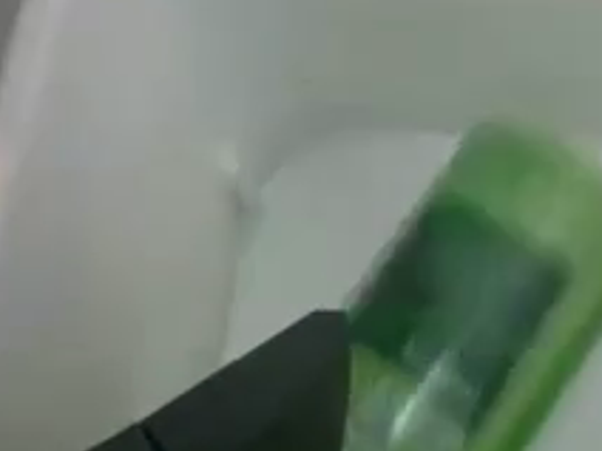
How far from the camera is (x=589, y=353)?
0.15 m

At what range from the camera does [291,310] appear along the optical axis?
0.16m

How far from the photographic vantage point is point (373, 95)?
167mm

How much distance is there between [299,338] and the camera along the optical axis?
0.317 ft

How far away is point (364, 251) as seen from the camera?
16.5cm

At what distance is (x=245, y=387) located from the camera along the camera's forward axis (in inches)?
3.31

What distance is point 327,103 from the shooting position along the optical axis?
169mm
